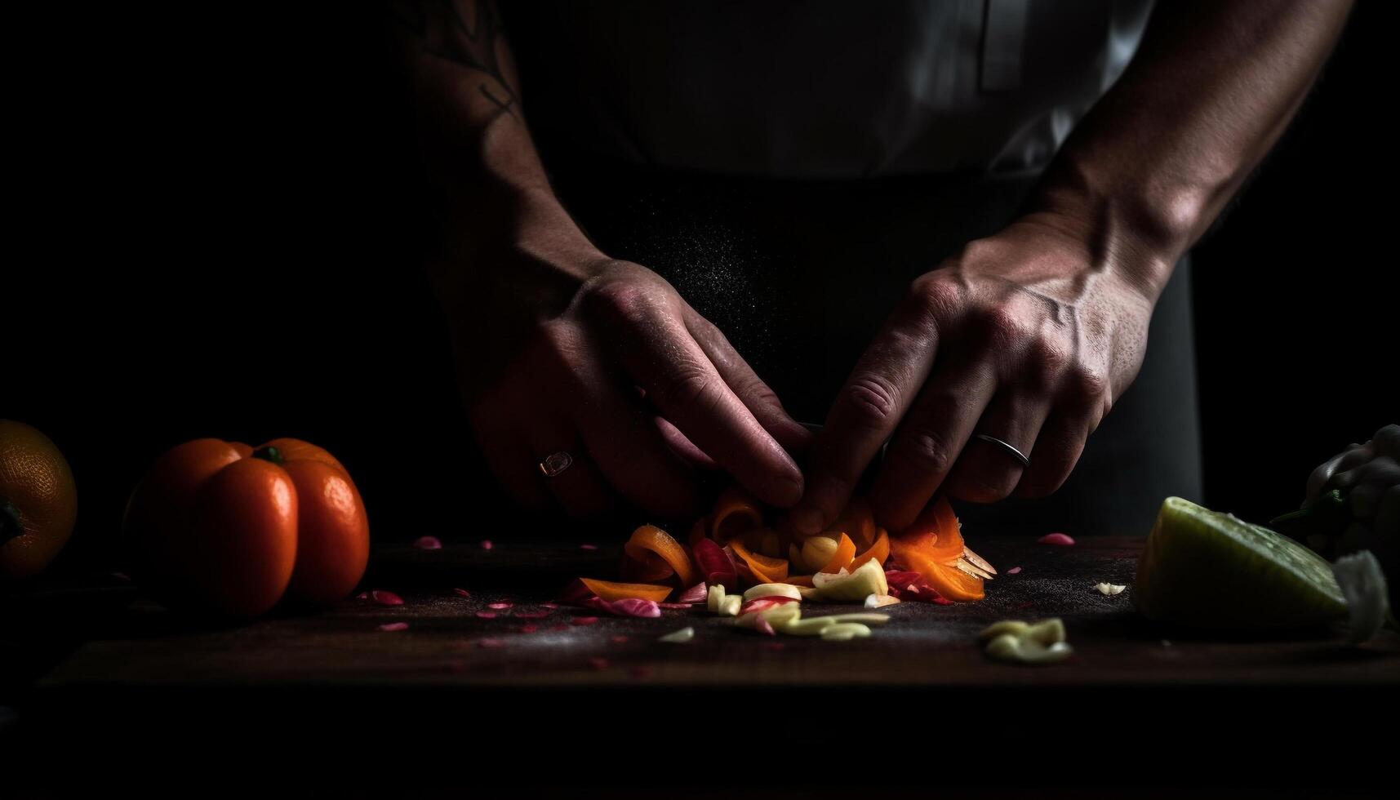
<question>how far away is pixel (1227,576) from the camera in this shot
(Unit: centimetres) Answer in a sentence.</question>
<answer>I'd estimate 60.5 centimetres.</answer>
<question>Going by depth from the camera, is pixel (1283,1) the nearer one relative to the green lime half at (1231,573)?</question>
<answer>nope</answer>
<question>From the camera's point of view, is pixel (878,208) or the red tomato at (248,526) farther away? Answer in a sentence.</question>
<answer>Pixel (878,208) is the more distant one.</answer>
<question>If I'm looking through this camera, how far away is pixel (611,153)? (Unit: centimetres) Tell me briefly.</question>
<answer>About 89.8 centimetres.</answer>
